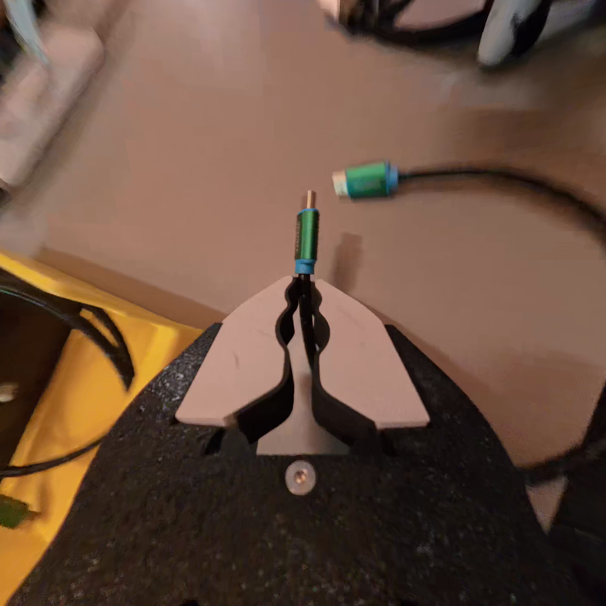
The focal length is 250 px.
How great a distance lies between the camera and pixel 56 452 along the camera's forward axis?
20.7cm

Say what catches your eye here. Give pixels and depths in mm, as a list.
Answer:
- yellow bin (49, 377): 221 mm

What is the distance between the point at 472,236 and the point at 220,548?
6.93 inches

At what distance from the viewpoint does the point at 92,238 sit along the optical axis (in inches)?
10.21

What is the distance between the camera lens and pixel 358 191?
170 mm

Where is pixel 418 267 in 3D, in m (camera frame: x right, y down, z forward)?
(0.071, -0.022, 0.156)

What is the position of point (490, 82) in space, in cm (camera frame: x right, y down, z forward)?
(12.3, -14.4, 16.7)

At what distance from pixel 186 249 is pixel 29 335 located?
13.7 cm

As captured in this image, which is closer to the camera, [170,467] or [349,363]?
[170,467]

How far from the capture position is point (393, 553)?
0.132 ft

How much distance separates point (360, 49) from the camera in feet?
0.673

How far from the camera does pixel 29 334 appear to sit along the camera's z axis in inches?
7.85

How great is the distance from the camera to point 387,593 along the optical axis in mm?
37

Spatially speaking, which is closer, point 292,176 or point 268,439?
point 268,439

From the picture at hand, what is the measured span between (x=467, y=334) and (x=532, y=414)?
0.046 meters

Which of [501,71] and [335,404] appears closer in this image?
[335,404]

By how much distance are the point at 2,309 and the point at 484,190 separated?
335 mm

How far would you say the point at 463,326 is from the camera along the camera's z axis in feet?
0.464
